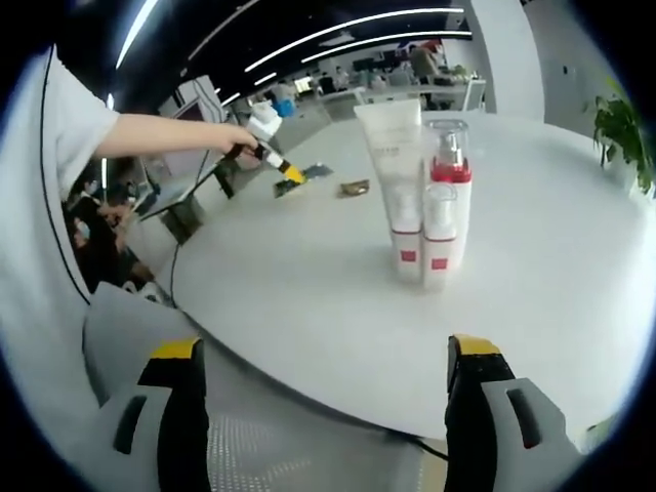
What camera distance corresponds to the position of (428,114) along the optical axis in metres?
0.783

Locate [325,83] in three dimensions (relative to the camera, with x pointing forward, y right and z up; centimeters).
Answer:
(447.7, 1.4, 421.9)

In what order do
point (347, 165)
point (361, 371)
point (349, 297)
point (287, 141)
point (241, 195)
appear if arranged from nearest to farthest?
1. point (361, 371)
2. point (349, 297)
3. point (347, 165)
4. point (241, 195)
5. point (287, 141)

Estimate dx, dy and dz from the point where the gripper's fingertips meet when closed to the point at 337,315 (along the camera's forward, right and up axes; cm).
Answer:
(11.2, 0.3, -2.3)

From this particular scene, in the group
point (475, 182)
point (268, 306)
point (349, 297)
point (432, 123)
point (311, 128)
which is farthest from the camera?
point (311, 128)

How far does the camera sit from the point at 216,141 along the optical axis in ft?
1.196

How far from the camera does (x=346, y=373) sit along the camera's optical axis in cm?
18.5

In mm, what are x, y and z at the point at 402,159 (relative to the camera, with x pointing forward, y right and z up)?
(179, 71, 80)

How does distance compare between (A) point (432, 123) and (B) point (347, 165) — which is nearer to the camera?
(A) point (432, 123)

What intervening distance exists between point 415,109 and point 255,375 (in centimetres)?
31.5

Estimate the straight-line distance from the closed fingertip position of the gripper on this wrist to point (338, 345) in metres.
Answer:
0.096

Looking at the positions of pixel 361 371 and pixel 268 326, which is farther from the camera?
pixel 268 326

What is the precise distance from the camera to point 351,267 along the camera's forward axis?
28.7cm

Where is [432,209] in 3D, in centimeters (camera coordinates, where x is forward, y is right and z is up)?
(15.4, 8.4, 2.9)

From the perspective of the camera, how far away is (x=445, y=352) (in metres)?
0.165

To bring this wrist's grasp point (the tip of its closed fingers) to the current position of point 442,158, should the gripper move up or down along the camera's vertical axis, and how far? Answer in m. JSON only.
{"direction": "up", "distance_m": 0.129}

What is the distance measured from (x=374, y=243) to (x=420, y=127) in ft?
0.593

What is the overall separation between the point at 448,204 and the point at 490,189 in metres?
0.273

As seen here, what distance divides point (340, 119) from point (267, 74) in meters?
4.279

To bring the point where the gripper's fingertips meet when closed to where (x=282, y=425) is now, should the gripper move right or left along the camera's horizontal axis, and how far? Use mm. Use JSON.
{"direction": "left", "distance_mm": 54}

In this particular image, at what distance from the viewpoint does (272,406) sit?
7.00 inches

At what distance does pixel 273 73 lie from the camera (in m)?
4.209

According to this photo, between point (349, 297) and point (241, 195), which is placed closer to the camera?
point (349, 297)

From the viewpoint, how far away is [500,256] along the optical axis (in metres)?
0.210

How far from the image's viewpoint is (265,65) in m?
3.927

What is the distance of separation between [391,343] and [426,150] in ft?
0.607

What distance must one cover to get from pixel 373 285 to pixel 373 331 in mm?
61
